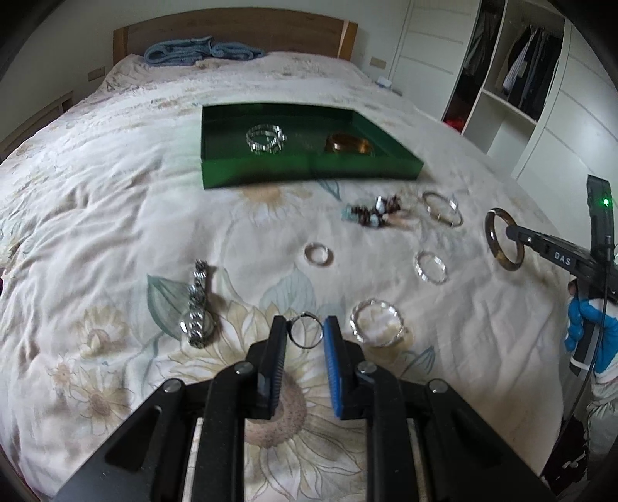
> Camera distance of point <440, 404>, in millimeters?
Roughly 52 millimeters.
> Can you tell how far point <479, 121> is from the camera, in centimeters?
Somewhere near 119.1 centimeters.
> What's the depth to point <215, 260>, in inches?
It's about 6.8 inches away.
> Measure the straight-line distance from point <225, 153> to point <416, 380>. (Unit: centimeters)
That's roughly 31.2 centimeters.
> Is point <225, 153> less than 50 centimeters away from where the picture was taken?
Yes.
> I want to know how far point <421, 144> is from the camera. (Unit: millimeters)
Point <421, 144> sits about 443 millimeters away.
